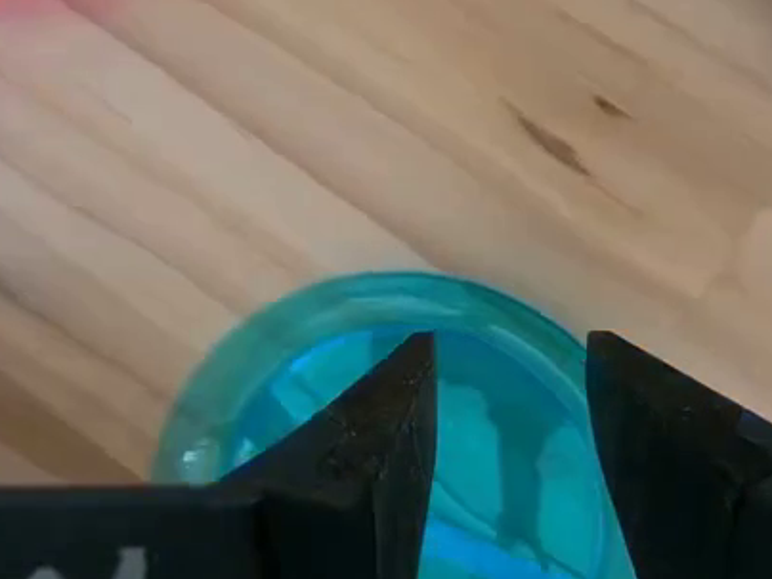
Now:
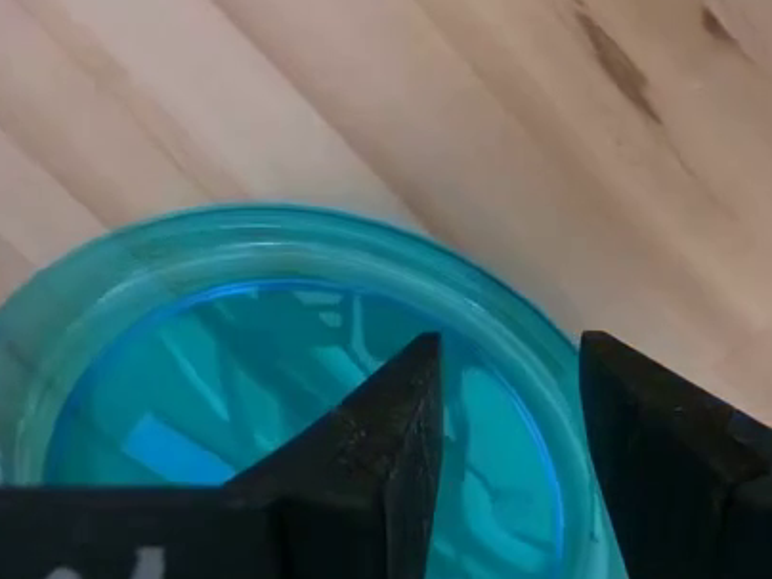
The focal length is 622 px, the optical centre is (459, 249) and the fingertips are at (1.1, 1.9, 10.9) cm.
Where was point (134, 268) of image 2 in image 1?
[261, 340]
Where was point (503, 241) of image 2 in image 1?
[505, 271]
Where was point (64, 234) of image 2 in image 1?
[213, 326]
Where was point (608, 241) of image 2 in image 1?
[578, 258]
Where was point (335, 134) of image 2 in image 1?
[372, 220]
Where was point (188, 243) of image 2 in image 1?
[291, 315]
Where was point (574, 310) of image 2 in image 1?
[573, 313]
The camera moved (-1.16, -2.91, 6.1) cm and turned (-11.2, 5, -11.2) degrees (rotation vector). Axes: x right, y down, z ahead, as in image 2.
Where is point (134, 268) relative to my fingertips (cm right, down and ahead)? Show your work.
Same point in image 1: (261, 340)
Lens distortion: small
With the camera's turn undone = (261, 340) rotated by (11.2, -5, 11.2) degrees = (198, 173)
Shift in y = 173 − 268 = -95 px
Pixels from centre = 173 − 249 = -76 px
Depth = (focal length × move down − pixels from centre × move ahead) ÷ shift = (622 × (-2.91) − (-76) × 6.1) ÷ (-95) = (-1810.02 − (-463.6)) ÷ (-95) = -1346.42 ÷ (-95) = 14.2 cm
Right of the camera = (x − centre x) × depth ÷ focal length = (134 − 459) × 14.2 ÷ 622 = -7.4 cm
Down from the camera = (y − centre y) × depth ÷ focal length = (268 − 249) × 14.2 ÷ 622 = 0.4 cm
Offset = (right, down, depth) − fingertips = (-7.4, 0.4, 14.2) − (1.1, 1.9, 10.9) = (-8.5, -1.5, 3.3) cm
Between the fingers? no
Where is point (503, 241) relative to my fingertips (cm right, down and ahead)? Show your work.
Same point in image 1: (505, 271)
Lens distortion: small
With the camera's turn undone = (505, 271) rotated by (11.2, -5, 11.2) degrees = (458, 153)
Shift in y = 153 − 241 = -88 px
Pixels from centre = 153 − 249 = -96 px
Depth = (focal length × move down − pixels from centre × move ahead) ÷ shift = (622 × (-2.91) − (-96) × 6.1) ÷ (-88) = (-1810.02 − (-585.6)) ÷ (-88) = -1224.42 ÷ (-88) = 13.9 cm
Right of the camera = (x − centre x) × depth ÷ focal length = (503 − 459) × 13.9 ÷ 622 = 1.0 cm
Down from the camera = (y − centre y) × depth ÷ focal length = (241 − 249) × 13.9 ÷ 622 = -0.2 cm
Offset = (right, down, depth) − fingertips = (1.0, -0.2, 13.9) − (1.1, 1.9, 10.9) = (-0.1, -2.1, 3.0) cm
Between the fingers? no
